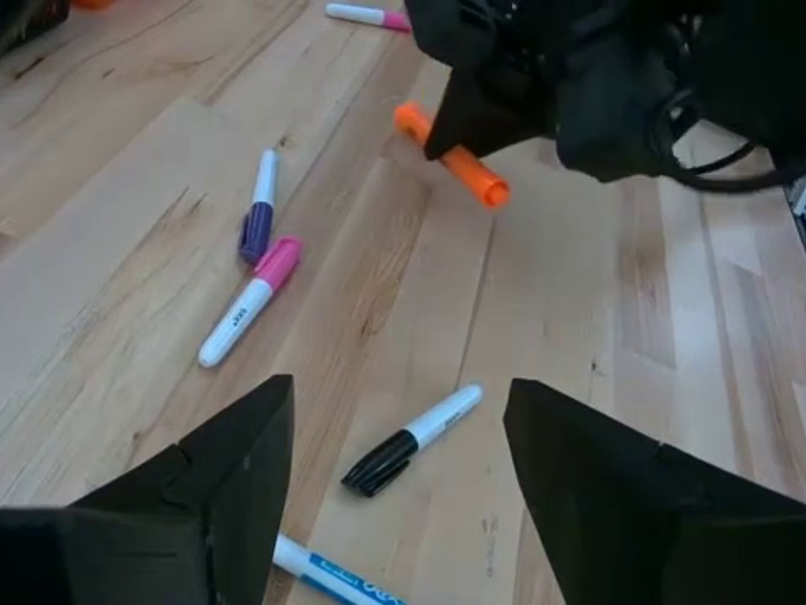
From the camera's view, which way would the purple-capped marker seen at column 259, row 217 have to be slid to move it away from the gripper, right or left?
left

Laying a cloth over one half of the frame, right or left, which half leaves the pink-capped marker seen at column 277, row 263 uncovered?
right

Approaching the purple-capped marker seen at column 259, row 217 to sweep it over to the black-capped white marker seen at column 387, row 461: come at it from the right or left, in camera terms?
left

